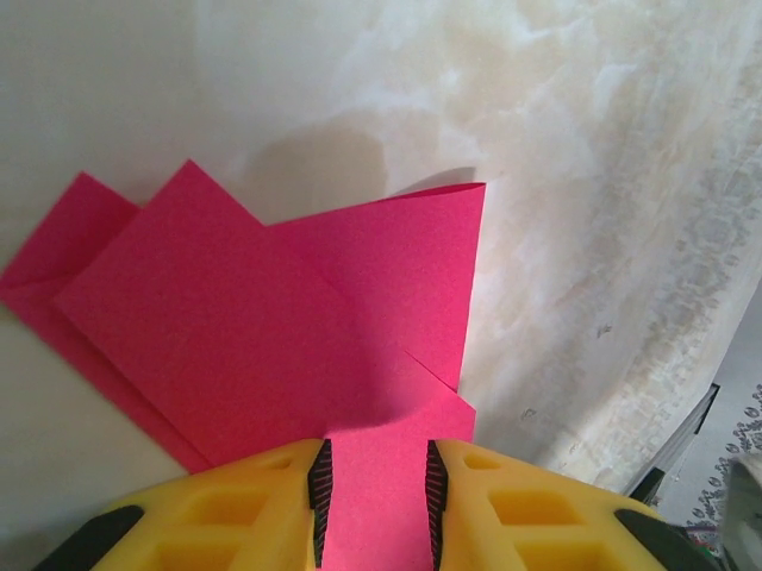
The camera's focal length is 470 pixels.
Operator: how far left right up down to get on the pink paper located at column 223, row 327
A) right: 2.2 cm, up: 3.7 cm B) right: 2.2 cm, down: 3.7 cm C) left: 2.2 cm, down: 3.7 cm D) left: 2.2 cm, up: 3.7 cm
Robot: D) left: 2.2 cm, up: 3.7 cm
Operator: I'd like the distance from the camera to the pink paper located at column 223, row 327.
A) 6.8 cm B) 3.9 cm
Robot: A) 6.8 cm
